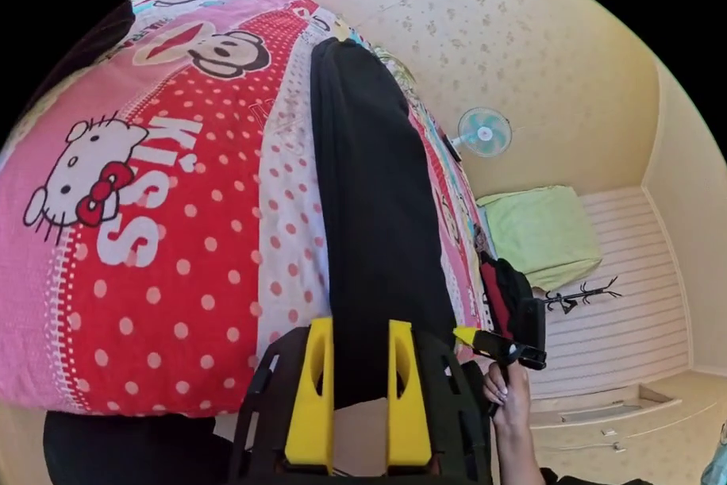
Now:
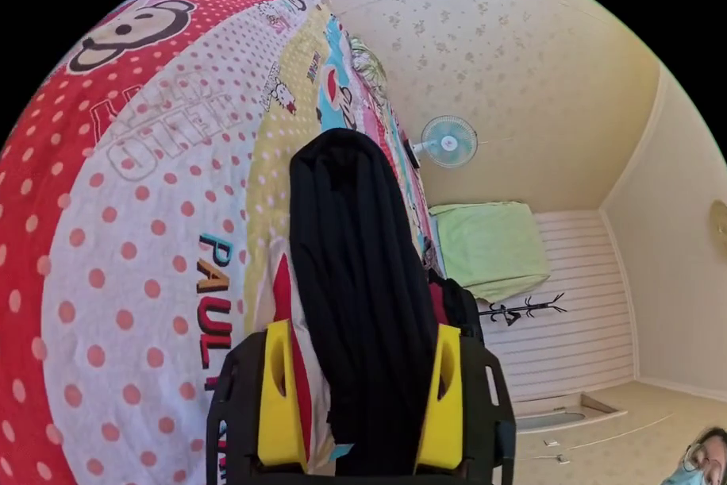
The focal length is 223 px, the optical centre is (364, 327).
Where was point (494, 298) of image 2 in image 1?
[549, 286]
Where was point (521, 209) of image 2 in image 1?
[566, 193]
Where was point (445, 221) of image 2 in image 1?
[494, 211]
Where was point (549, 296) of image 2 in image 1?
[603, 281]
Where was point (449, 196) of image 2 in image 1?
[494, 186]
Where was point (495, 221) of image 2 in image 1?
[542, 207]
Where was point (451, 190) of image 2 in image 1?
[495, 180]
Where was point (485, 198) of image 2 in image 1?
[529, 184]
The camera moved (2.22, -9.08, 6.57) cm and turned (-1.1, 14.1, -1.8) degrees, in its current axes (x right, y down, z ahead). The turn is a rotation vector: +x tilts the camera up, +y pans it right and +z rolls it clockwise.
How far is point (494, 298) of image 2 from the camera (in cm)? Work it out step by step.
Same point in image 1: (549, 286)
Lens distortion: too large to triangulate
Depth by eye ≈ 200.2 cm
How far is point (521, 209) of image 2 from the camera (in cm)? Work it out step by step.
Same point in image 1: (566, 193)
Lens distortion: too large to triangulate
Depth by eye ≈ 178.7 cm
